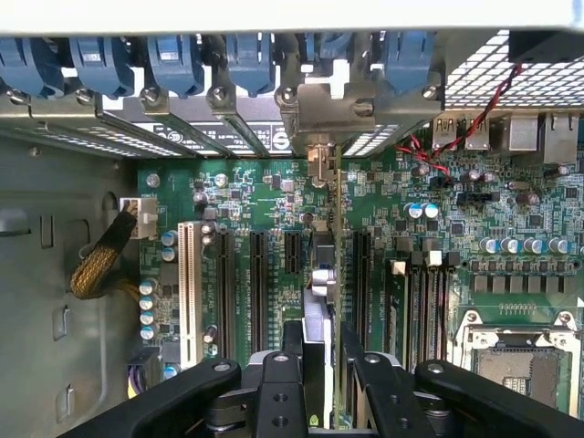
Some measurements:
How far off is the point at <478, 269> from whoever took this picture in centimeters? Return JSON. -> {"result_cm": 21.5}
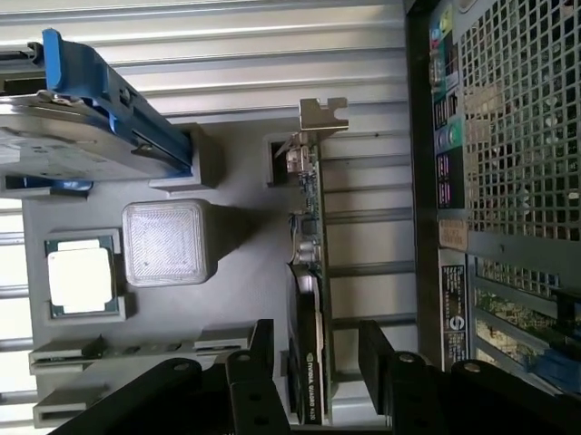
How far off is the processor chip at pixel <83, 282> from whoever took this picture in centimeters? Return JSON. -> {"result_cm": 24.3}
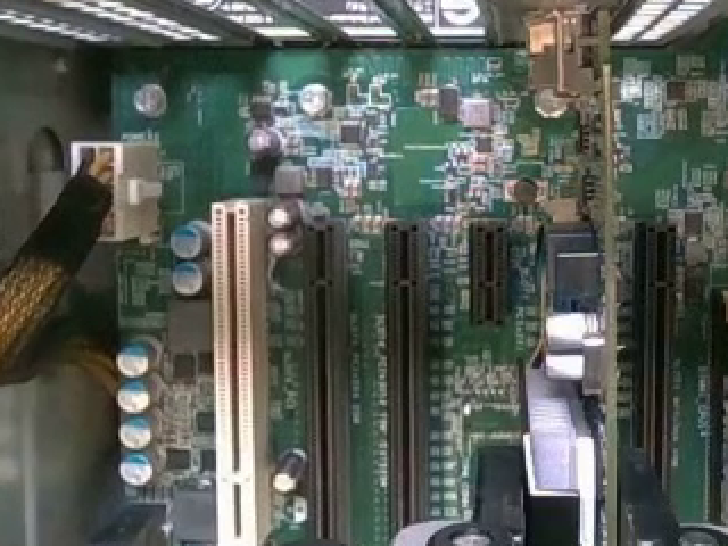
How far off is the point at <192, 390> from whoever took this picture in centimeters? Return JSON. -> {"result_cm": 24.1}
